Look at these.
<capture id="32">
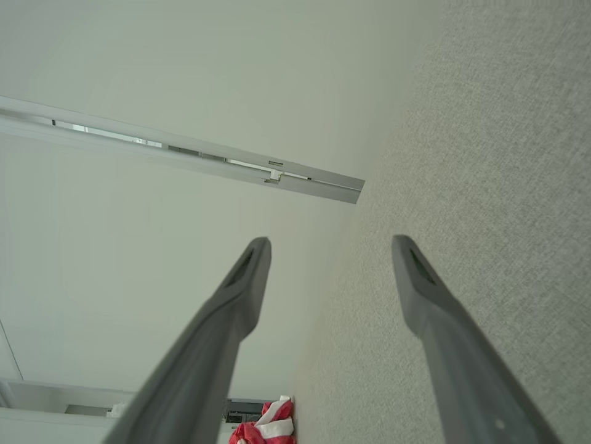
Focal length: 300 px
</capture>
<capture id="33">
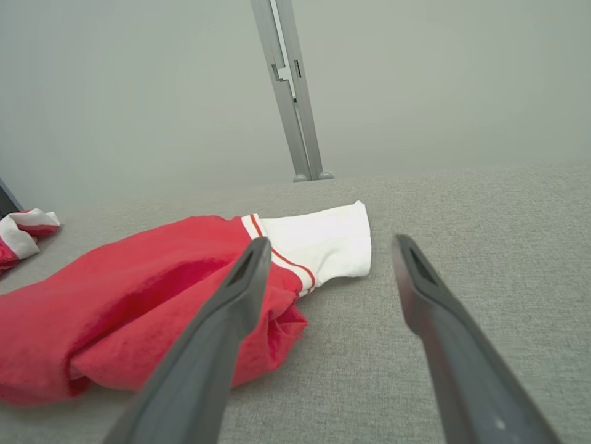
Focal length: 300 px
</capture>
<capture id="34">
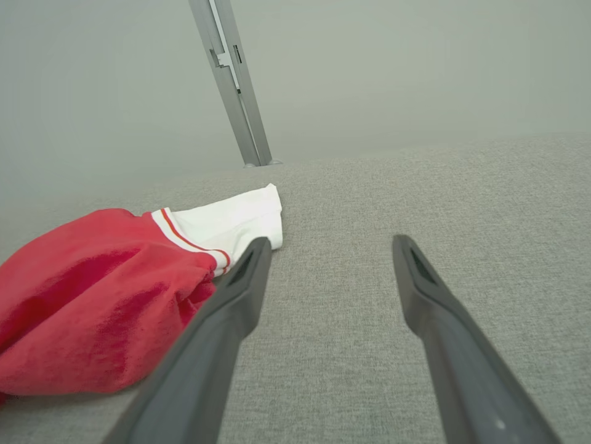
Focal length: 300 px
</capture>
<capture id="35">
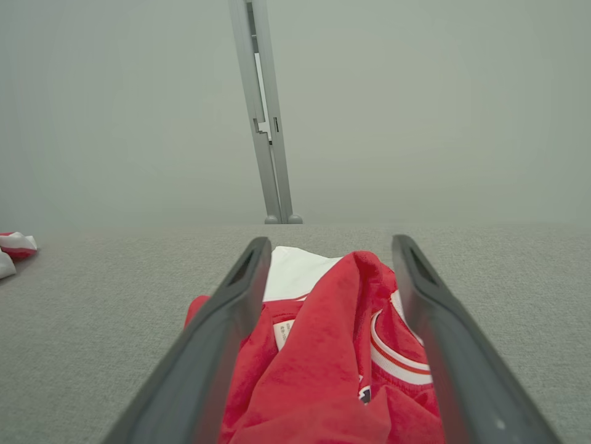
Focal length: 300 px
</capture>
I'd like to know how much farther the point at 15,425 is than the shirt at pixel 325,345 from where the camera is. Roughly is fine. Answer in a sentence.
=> The distance from the camera to the point at 15,425 exceeds that to the shirt at pixel 325,345 by 3 cm.
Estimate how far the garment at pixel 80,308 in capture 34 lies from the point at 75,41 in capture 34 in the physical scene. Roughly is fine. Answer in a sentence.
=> The point at 75,41 in capture 34 and the garment at pixel 80,308 in capture 34 are 73 cm apart.
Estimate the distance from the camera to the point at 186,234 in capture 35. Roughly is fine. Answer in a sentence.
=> In camera coordinates, the point at 186,234 in capture 35 has a depth of 51 cm.
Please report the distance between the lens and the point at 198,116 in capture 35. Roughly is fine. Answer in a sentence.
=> The distance from the camera to the point at 198,116 in capture 35 is 77 cm.
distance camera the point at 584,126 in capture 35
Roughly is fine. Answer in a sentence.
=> The distance between the lens and the point at 584,126 in capture 35 is 61 cm.
